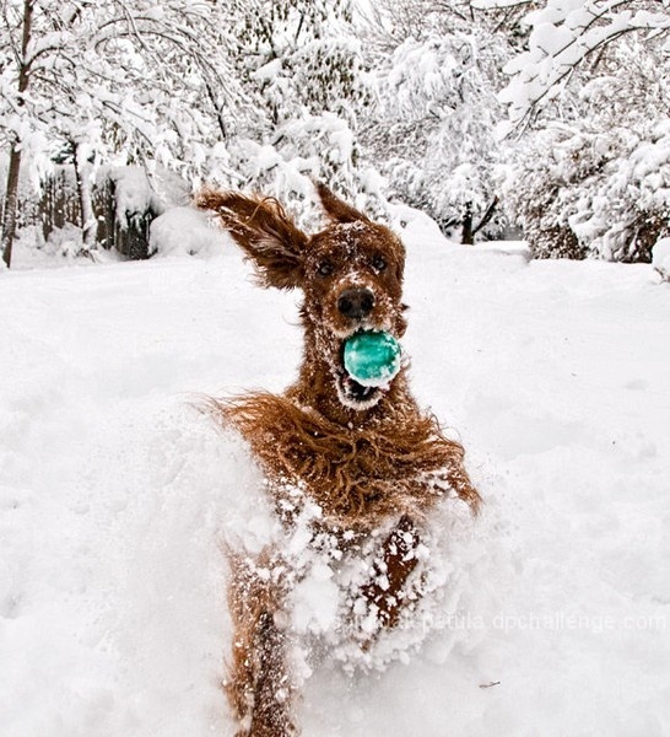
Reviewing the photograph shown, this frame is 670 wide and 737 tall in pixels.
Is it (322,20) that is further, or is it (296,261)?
(322,20)

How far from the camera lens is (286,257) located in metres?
2.81

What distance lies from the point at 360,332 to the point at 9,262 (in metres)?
8.94

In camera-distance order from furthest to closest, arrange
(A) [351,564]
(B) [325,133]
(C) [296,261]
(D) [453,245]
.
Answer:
(D) [453,245], (B) [325,133], (C) [296,261], (A) [351,564]

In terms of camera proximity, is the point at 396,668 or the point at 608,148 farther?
the point at 608,148

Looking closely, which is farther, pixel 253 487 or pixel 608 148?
pixel 608 148

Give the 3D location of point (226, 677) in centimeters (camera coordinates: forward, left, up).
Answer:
(213, 35, -99)

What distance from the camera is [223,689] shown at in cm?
210

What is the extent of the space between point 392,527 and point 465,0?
4086 millimetres

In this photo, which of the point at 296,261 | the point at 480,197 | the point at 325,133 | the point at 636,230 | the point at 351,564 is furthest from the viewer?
the point at 480,197

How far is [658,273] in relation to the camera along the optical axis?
6988 millimetres

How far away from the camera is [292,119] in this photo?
38.6 feet

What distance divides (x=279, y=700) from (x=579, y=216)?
9.05 meters

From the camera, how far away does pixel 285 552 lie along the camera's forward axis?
225cm

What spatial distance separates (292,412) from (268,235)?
76cm

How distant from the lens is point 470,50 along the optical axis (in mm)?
17719

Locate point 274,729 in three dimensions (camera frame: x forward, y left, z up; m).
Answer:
(1.99, 0.18, -1.08)

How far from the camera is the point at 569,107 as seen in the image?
1862 centimetres

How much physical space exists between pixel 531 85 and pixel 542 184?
7.03 m

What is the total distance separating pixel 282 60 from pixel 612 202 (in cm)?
651

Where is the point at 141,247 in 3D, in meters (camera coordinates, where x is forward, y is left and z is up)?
(12.22, 3.57, 2.23)

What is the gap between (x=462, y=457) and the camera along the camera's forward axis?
2721 mm

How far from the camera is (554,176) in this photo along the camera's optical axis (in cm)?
1031
